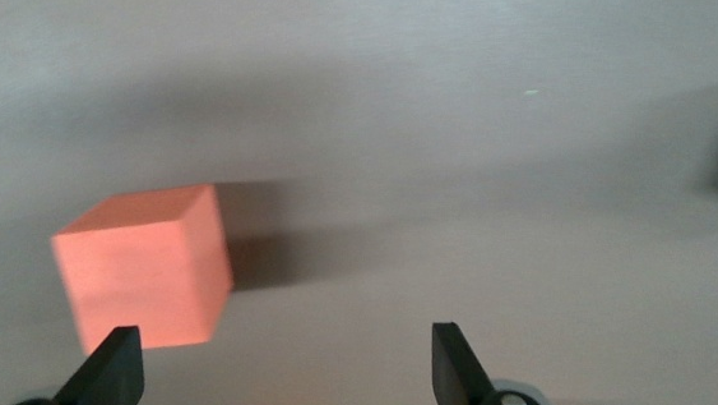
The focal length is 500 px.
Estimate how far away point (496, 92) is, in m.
0.258
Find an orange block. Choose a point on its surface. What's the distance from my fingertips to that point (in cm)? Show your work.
Where the fingertips would meet: at (288, 330), depth: about 16.4 cm
Orange block: at (143, 259), depth: about 22.0 cm
Ahead = object depth - fingertip depth = 22.0 - 16.4 = 5.6 cm
Right of the fingertips: about -6.8 cm
Down from the fingertips: about -1.1 cm
Straight-line distance = sqrt(ahead^2 + right^2 + down^2) = sqrt(5.6^2 + (-6.8)^2 + (-1.1)^2) = 8.9 cm
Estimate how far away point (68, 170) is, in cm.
27.1
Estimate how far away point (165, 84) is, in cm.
26.0
